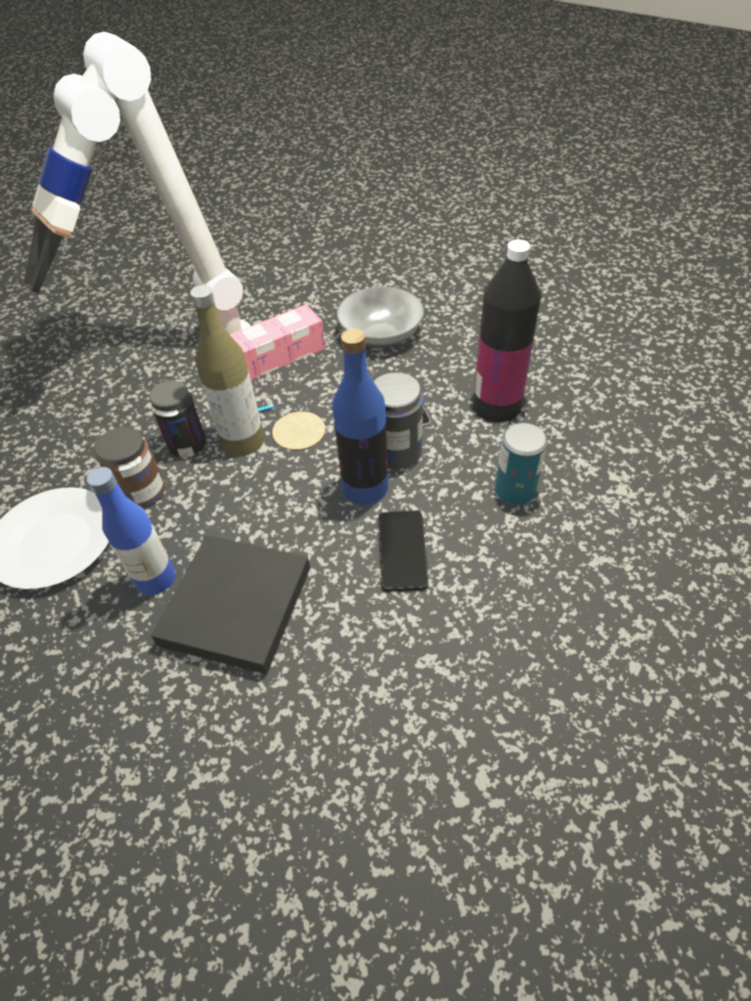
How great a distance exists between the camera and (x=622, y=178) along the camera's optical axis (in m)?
1.72

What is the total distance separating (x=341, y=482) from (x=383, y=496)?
72mm

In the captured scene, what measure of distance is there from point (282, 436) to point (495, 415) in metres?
0.38

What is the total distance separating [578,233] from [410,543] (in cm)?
98.5

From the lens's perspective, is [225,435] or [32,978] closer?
[32,978]

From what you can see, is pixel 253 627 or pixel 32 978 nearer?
pixel 32 978

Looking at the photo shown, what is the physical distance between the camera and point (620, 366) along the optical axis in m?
1.25

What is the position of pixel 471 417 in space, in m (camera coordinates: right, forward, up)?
(0.172, 1.183, 0.147)

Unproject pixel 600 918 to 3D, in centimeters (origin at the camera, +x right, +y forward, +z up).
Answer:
(23.7, 69.9, -44.0)

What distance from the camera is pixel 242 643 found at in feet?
2.90

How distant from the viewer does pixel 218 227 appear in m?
1.65

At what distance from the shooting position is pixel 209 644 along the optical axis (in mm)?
885

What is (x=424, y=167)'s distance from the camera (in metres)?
1.80

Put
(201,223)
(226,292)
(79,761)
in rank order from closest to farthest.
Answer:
(79,761) < (201,223) < (226,292)

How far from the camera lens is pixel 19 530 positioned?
1051 mm

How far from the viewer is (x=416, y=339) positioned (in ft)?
4.37

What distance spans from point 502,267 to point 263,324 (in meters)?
0.49
